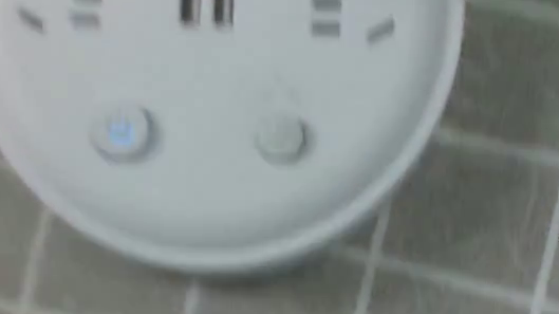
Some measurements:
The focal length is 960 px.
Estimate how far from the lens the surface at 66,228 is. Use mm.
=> It's 282 millimetres away.
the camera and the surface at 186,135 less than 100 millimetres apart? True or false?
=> False
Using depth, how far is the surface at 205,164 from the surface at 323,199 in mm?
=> My estimate is 32 millimetres.
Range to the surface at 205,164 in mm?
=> 251 millimetres.
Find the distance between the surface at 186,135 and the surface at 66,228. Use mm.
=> Just about 55 millimetres.
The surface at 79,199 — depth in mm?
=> I'd estimate 254 millimetres.
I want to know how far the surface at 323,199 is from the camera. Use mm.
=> About 250 millimetres.
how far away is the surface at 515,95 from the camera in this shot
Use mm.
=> The camera is 280 millimetres from the surface at 515,95.
